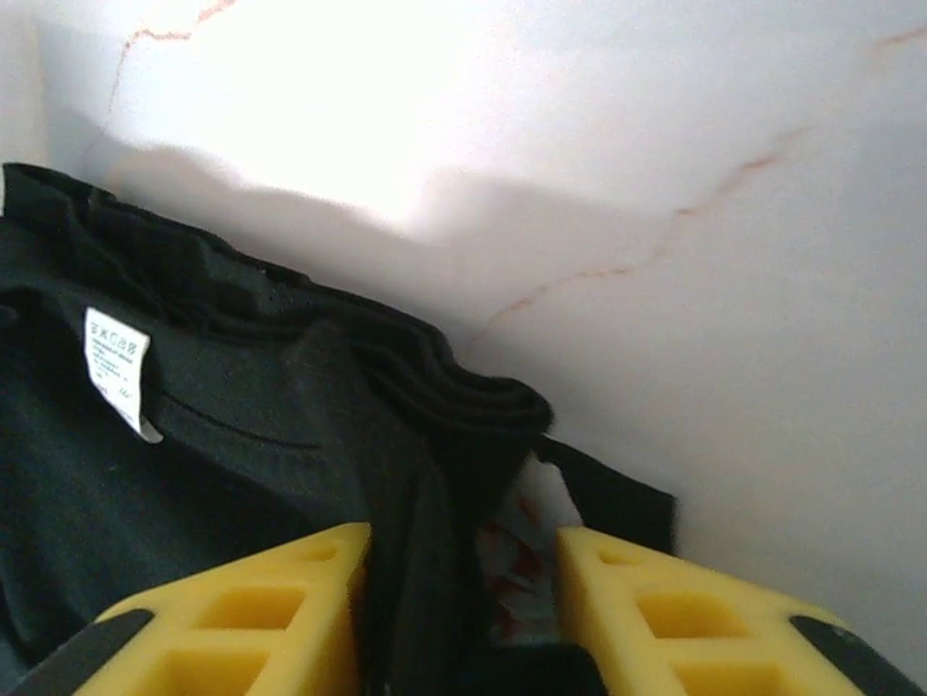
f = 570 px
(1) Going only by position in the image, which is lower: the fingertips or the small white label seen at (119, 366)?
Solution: the fingertips
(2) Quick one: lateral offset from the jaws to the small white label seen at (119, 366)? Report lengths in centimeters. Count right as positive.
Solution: -8.3
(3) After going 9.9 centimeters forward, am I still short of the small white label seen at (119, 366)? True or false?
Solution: false
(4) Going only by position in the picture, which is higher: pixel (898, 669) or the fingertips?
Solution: the fingertips
